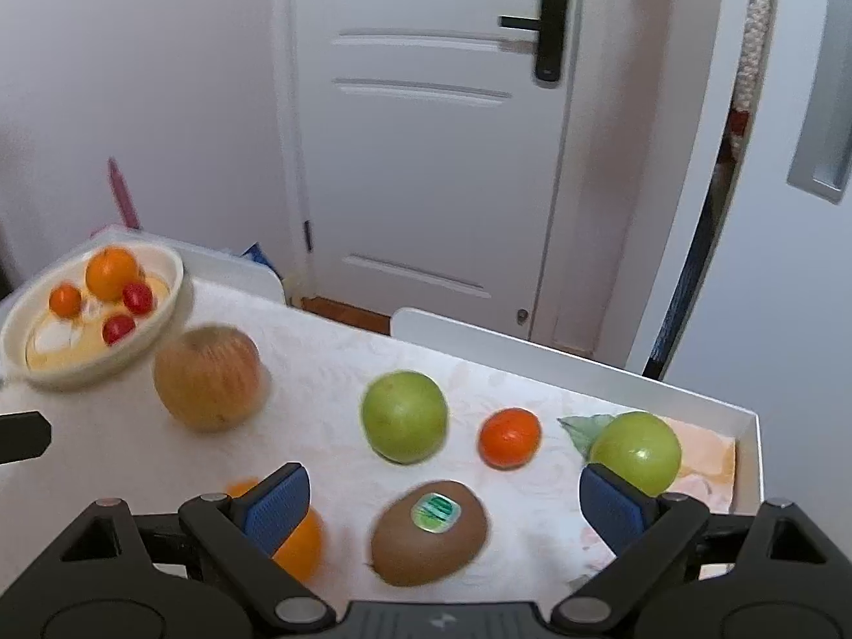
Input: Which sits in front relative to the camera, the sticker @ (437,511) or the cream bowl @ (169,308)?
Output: the sticker
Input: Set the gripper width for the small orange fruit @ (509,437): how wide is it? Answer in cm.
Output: 3.8 cm
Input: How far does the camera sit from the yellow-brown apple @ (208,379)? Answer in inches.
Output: 10.6 in
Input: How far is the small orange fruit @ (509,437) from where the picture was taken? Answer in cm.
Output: 28.0 cm
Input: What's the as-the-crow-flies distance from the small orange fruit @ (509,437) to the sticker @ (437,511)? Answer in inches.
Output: 2.8 in
